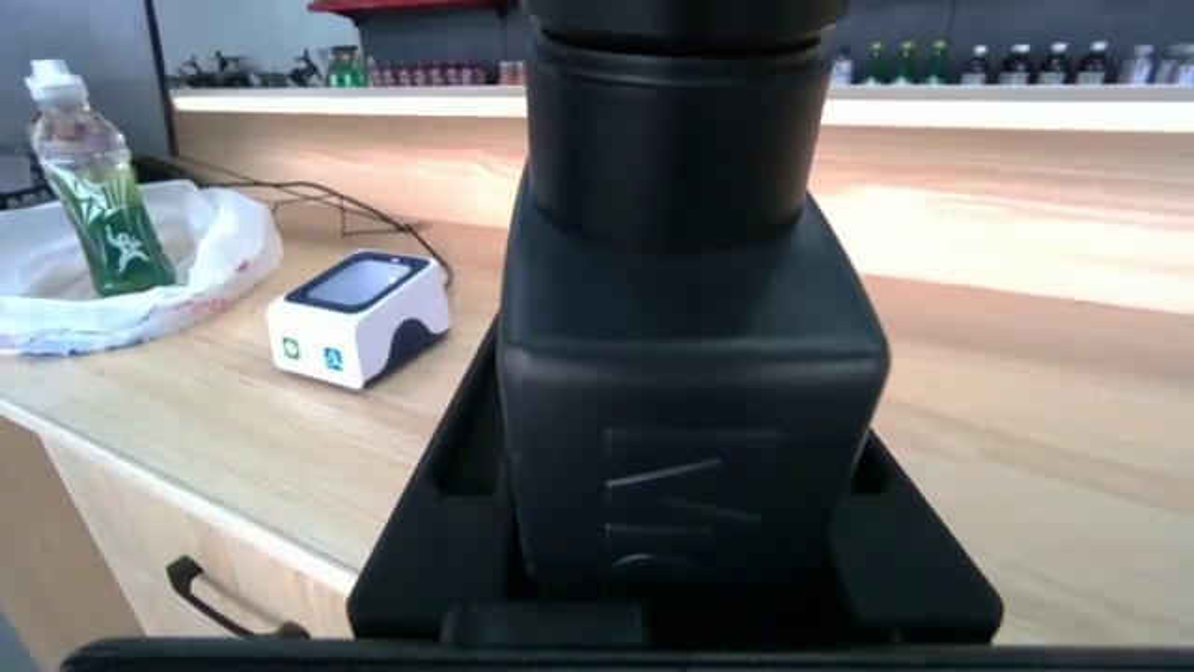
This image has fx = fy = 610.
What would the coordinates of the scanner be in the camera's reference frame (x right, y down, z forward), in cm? (-17.5, -1.6, 45.0)
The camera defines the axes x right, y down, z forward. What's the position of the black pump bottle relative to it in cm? (0.8, 0.2, 5.6)
